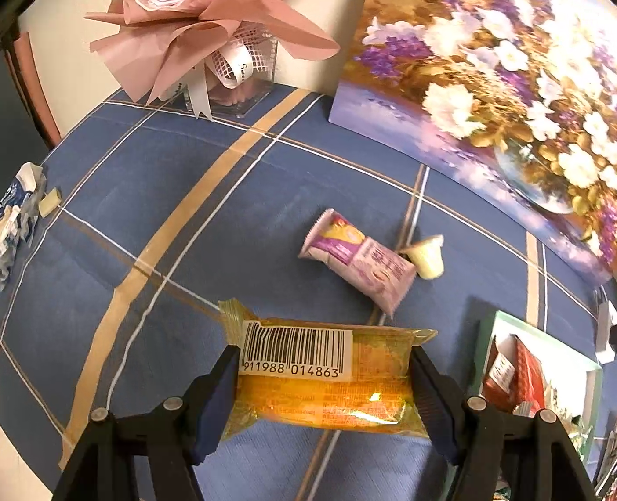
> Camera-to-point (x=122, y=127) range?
approximately 34.4 cm
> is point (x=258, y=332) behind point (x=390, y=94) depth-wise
nope
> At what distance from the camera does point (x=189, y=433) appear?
approximately 5.7 cm
